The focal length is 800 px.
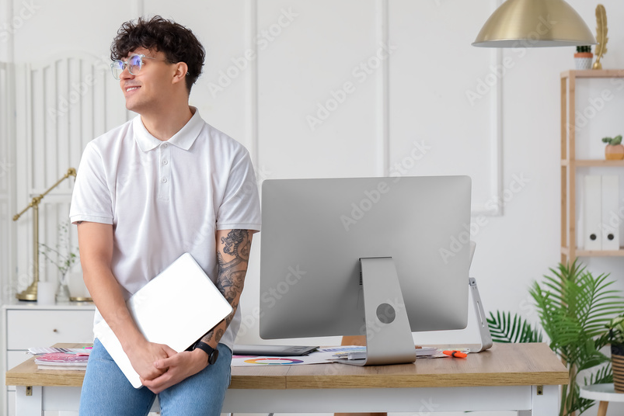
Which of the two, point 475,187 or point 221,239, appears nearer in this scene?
point 221,239

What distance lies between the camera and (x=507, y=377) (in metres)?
1.88

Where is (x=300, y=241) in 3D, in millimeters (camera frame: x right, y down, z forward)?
(-28, 81, 1937)

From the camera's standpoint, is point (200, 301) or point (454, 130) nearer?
point (200, 301)

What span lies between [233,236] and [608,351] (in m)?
2.54

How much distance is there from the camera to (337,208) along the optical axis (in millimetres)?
1945

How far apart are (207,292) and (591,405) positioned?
2.33 m

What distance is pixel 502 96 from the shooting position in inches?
149

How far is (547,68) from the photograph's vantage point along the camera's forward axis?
380 centimetres

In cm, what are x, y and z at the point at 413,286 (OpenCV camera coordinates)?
(26, 20, 204)

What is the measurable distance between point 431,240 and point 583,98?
6.95 feet

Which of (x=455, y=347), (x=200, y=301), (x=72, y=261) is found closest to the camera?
(x=200, y=301)

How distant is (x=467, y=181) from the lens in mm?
1998

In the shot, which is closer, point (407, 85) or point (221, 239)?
point (221, 239)

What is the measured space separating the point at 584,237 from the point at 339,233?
81.5 inches

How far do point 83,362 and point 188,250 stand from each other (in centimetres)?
37

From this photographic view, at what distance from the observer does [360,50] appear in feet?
12.4

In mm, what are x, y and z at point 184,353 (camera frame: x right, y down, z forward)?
(-279, 319, 1756)

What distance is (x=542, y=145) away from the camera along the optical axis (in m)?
3.81

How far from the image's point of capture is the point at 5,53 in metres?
3.77

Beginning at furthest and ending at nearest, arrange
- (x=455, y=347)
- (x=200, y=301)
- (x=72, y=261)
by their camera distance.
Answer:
(x=72, y=261), (x=455, y=347), (x=200, y=301)

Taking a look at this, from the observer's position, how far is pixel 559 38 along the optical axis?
246 centimetres

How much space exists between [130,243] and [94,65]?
2090 mm
